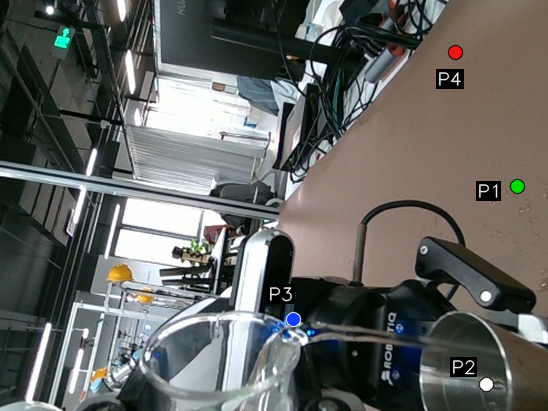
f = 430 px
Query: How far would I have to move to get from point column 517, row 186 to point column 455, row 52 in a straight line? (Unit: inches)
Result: 9.0
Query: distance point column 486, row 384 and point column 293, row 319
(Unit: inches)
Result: 6.5
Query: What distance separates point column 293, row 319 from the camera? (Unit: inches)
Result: 12.7
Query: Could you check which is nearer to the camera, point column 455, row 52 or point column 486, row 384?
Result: point column 486, row 384
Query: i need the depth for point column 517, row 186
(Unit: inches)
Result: 15.8
